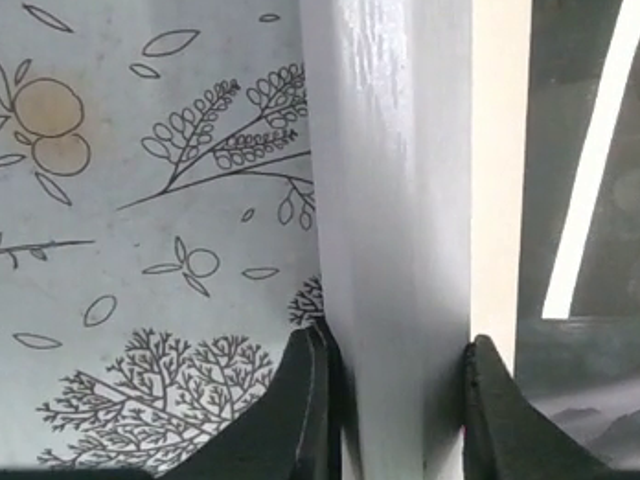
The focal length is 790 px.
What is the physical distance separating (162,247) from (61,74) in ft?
0.110

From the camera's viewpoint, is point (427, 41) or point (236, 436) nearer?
point (236, 436)

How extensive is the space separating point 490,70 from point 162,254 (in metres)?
0.067

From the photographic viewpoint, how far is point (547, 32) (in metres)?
0.139

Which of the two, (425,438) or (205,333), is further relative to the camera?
(205,333)

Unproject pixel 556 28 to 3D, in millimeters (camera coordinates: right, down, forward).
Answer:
(43, -38, 139)

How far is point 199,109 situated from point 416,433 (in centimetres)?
6.5

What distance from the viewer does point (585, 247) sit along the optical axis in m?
0.159

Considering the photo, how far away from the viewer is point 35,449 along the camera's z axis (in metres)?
0.157

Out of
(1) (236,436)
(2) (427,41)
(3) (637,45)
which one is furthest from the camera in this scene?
(3) (637,45)

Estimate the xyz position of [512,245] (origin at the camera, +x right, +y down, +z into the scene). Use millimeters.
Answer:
(39, 1, 156)

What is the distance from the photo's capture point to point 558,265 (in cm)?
16.0

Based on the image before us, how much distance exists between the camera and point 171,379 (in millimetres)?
156

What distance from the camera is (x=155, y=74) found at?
0.132 metres

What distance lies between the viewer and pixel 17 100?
0.428ft

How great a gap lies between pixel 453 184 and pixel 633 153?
0.050 metres

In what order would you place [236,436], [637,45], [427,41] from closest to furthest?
[236,436] → [427,41] → [637,45]

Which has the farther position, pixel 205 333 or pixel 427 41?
pixel 205 333

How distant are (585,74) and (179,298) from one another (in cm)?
8.6

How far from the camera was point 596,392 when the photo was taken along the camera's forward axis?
17.7 centimetres

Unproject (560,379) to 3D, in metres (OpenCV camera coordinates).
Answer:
(0.054, 0.032, 0.173)

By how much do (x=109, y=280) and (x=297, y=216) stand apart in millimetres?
35

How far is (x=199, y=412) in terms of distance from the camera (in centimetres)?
16.0
